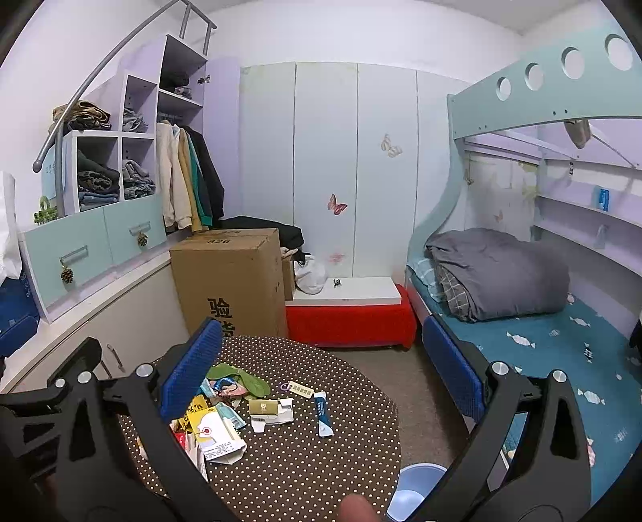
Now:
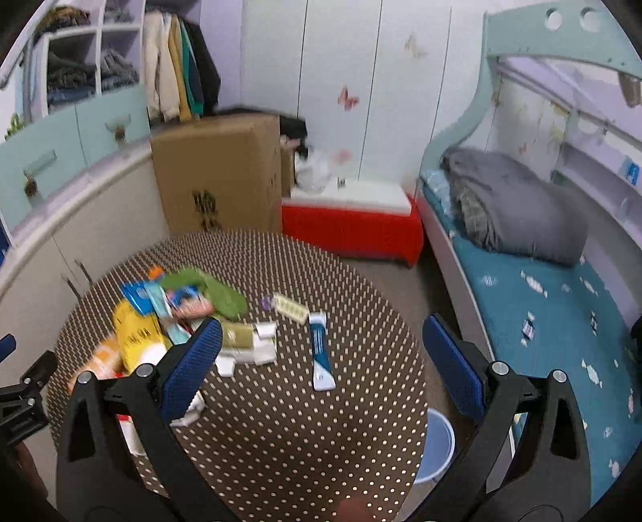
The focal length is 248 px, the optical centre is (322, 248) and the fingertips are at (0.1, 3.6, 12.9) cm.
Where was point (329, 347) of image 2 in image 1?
[329, 412]
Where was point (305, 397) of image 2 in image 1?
[314, 442]
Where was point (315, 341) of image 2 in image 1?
[319, 408]
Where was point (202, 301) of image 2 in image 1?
[238, 386]
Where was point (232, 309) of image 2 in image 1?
[259, 390]
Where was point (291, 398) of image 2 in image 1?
[305, 444]
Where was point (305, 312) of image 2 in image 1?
[311, 392]
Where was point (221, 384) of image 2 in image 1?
[256, 438]
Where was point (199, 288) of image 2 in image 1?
[234, 378]
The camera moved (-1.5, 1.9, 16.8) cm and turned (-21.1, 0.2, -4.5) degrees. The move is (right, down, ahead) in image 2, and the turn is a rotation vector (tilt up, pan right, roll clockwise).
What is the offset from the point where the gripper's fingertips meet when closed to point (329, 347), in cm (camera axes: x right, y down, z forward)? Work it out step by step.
Same point in image 1: (329, 412)
Lens distortion: too large to triangulate
Depth by eye ≈ 28.8 cm
Right of the camera ≈ 0.9 cm
Down from the camera ≈ 12.3 cm
Offset = (right, down, depth) − fingertips = (0.9, 12.3, 28.8) − (0.1, 3.6, 12.9) = (0.8, 8.7, 15.9) cm
Between the fingers? no
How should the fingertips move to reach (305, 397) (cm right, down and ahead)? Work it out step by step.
Same point in image 1: (314, 442)
Lens distortion: too large to triangulate
Depth by eye ≈ 23.4 cm
Right of the camera ≈ -1.8 cm
Down from the camera ≈ 16.2 cm
Offset = (right, down, depth) − fingertips = (-1.8, 16.2, 23.4) − (0.1, 3.6, 12.9) = (-1.9, 12.6, 10.5) cm
Between the fingers? no
